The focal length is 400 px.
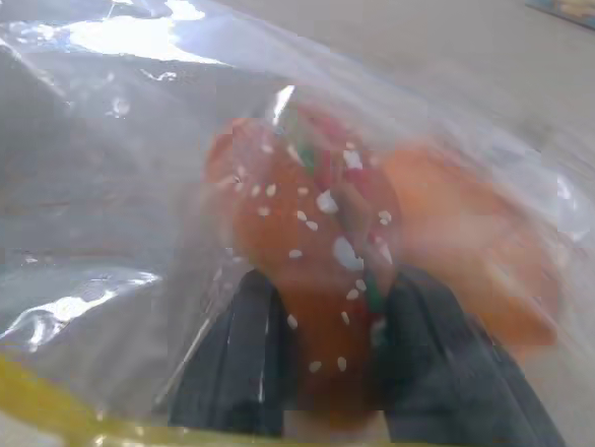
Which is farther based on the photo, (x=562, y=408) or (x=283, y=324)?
(x=562, y=408)

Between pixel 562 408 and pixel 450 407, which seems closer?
pixel 450 407

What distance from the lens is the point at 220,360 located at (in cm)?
6.2

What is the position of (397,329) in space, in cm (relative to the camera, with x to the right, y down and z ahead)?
(1.7, 1.8, 6.8)

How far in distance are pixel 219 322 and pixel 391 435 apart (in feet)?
0.117

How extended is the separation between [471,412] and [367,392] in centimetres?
1.9

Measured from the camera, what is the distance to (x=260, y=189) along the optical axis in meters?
0.076

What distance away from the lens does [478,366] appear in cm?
6.2

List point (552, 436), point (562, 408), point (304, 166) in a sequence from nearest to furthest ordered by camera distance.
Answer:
point (552, 436), point (304, 166), point (562, 408)

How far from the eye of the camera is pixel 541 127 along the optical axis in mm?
217

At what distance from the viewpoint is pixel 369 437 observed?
0.074 m

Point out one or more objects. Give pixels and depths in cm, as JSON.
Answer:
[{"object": "orange snack", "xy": [314, 256], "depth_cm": 7.0}]

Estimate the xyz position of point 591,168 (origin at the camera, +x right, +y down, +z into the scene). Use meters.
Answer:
(0.141, -0.027, 0.192)

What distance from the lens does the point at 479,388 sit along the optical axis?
0.197 feet

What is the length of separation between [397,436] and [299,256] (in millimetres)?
35

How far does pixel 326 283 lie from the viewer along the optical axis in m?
0.070

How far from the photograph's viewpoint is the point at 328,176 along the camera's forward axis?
76mm
